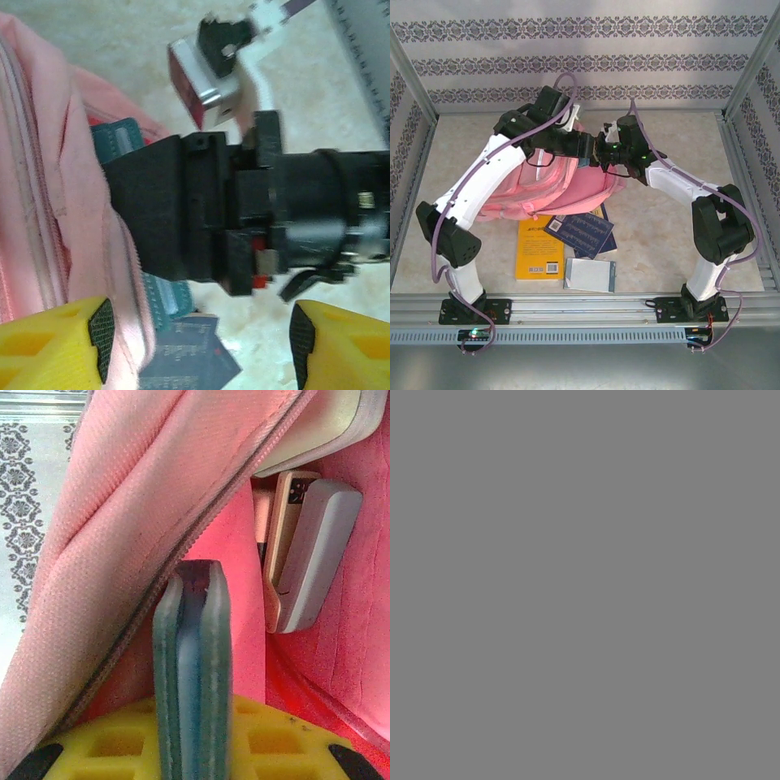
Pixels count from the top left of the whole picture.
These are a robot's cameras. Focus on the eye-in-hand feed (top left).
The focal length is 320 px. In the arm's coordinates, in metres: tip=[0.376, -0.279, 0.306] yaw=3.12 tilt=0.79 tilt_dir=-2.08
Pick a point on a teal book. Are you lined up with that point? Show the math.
Teal book: at (120, 140)
Where the gripper would land, going straight down: (148, 298)
Offset right in the picture ≈ -0.016 m
Offset up in the picture ≈ 0.078 m
Picture right, in the arm's axes = (cos(yaw), sin(yaw)) = (cos(3.12), sin(3.12)) = (-1.000, 0.022)
Picture up, in the arm's axes = (-sin(yaw), cos(yaw)) = (-0.022, -1.000)
Move = offset right * picture right + offset up * picture up = -0.016 * (-1.000, 0.022) + 0.078 * (-0.022, -1.000) = (0.014, -0.078) m
Goal = tip + move = (0.376, -0.279) + (0.014, -0.078) = (0.390, -0.357) m
Distance to move = sqrt(0.014^2 + (-0.078)^2) = 0.079 m
Lined up (within 0.02 m)? 0.079 >= 0.02, so no
